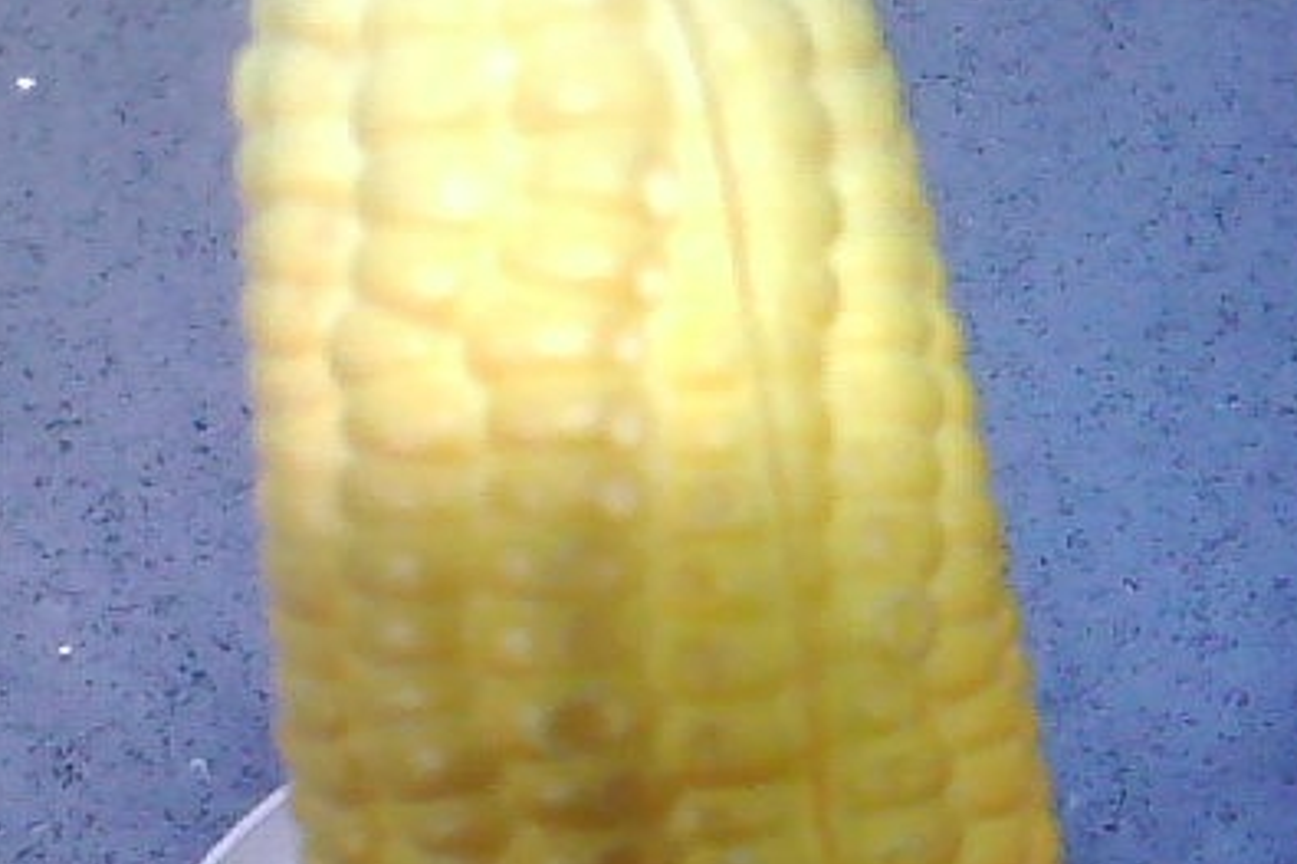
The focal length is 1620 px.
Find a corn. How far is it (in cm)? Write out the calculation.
Location: (661, 734)
Edges: (289, 764), (1028, 701)
Span in pixels = √((1028 - 289)² + (764 - 701)²) = 742 px
Physical span ≈ 4.4 cm
Distance = focal length · physical span / span in pixels = 1620 · 4.4 / 742 = 9.6 cm
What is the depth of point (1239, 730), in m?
0.397
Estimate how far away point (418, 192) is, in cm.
8.7
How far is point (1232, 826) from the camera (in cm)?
38.8
